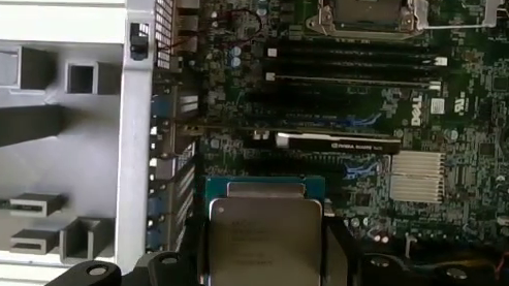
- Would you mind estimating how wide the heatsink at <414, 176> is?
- around 47 mm
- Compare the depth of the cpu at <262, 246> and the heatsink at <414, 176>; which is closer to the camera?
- the cpu
